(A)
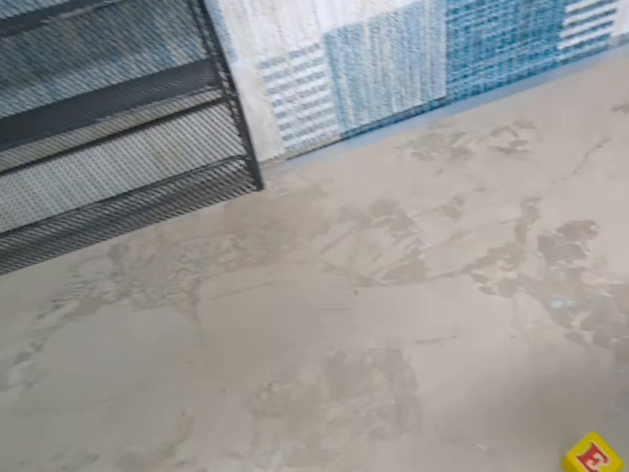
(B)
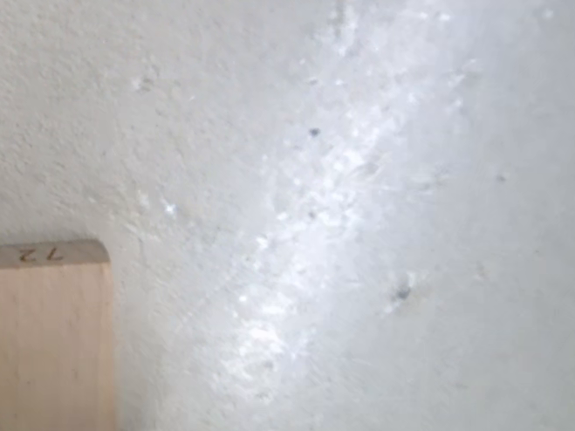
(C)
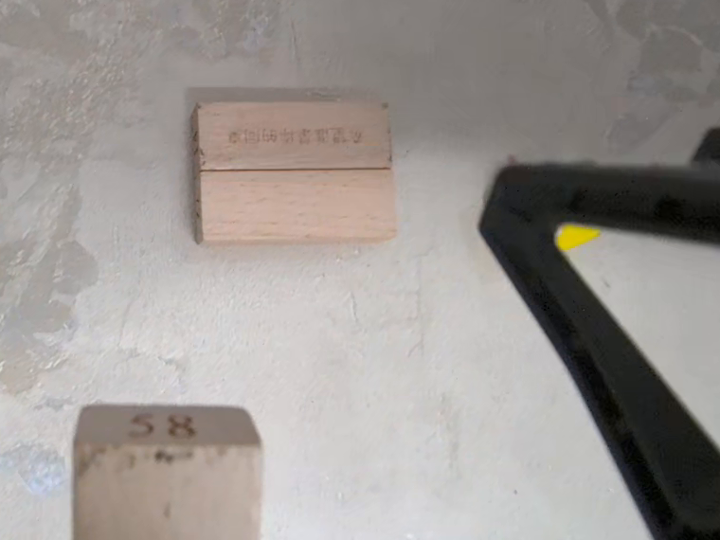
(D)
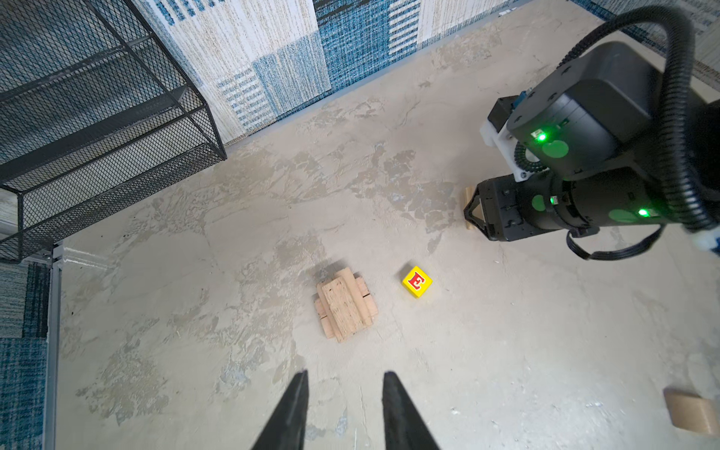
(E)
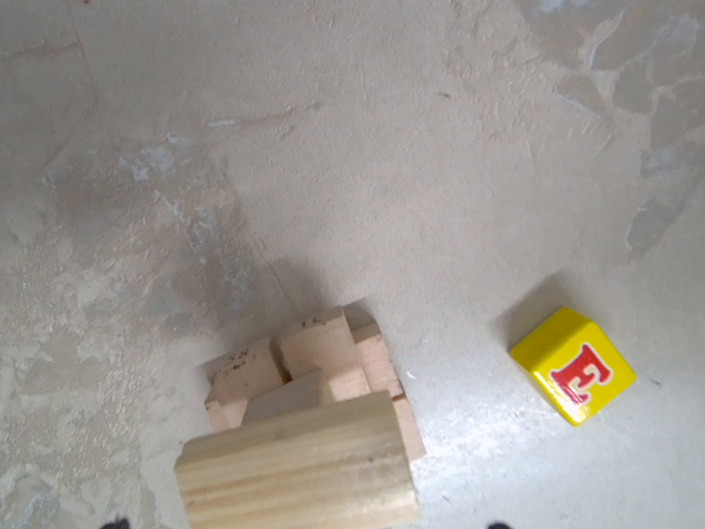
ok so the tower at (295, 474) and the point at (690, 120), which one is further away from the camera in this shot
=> point at (690, 120)
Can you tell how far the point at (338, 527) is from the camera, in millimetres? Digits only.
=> 117
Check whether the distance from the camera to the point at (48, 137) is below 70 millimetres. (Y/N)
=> N
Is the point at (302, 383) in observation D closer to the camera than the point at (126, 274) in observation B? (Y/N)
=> Y
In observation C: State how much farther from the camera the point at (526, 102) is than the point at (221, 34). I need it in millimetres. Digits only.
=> 49
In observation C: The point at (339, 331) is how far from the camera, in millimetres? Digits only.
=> 261
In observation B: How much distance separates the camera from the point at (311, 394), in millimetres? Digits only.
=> 141
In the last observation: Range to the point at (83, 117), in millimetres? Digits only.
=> 164
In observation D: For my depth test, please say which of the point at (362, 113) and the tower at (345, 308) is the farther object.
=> point at (362, 113)
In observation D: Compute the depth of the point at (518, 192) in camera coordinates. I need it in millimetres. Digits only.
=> 270
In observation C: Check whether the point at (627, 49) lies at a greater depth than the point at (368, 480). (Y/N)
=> Y
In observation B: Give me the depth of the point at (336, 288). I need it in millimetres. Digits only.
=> 137
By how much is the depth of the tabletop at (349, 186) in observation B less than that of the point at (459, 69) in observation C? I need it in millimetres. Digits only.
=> 160
